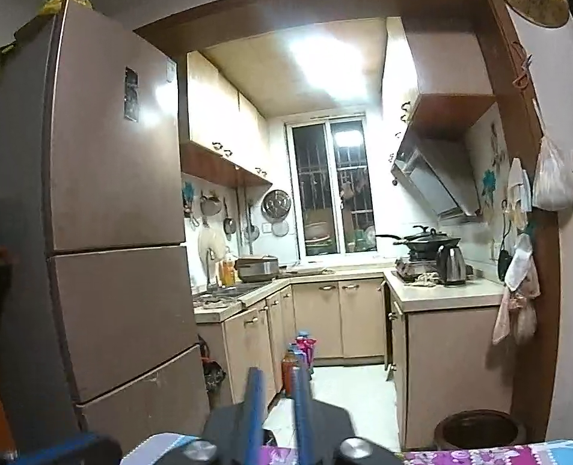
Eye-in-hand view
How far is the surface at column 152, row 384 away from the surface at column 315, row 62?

92.7 in

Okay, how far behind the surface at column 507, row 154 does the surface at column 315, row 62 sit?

41.6 in

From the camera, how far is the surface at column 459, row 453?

17.7 in

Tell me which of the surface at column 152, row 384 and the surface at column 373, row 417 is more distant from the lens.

The surface at column 373, row 417

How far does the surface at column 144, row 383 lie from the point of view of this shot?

35.8 in

